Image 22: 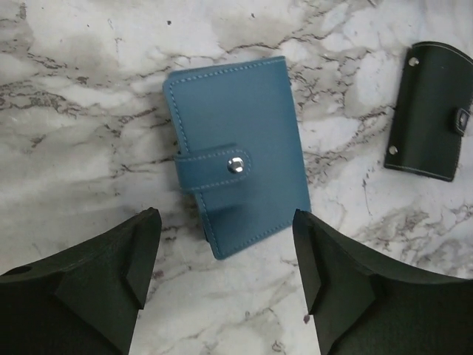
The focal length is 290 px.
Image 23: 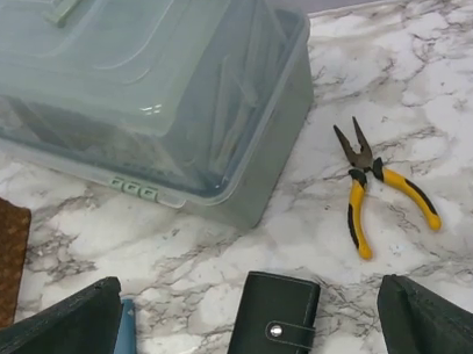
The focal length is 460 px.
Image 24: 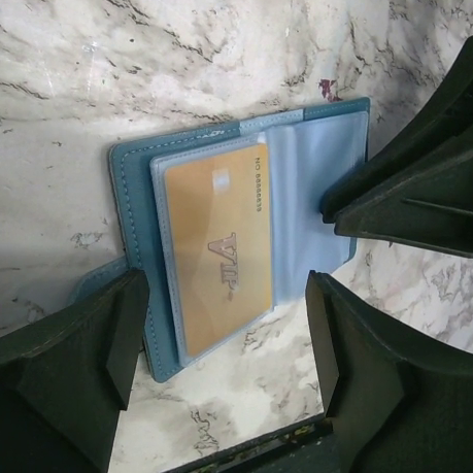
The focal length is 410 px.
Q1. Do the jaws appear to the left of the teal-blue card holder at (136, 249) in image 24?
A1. no

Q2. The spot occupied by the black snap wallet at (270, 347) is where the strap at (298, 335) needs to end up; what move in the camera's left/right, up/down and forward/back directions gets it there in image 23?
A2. 2.5 cm to the left; 1.2 cm down; 0.5 cm forward

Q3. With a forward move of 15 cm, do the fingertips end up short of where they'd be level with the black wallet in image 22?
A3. no

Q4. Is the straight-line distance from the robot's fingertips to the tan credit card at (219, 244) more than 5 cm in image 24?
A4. no

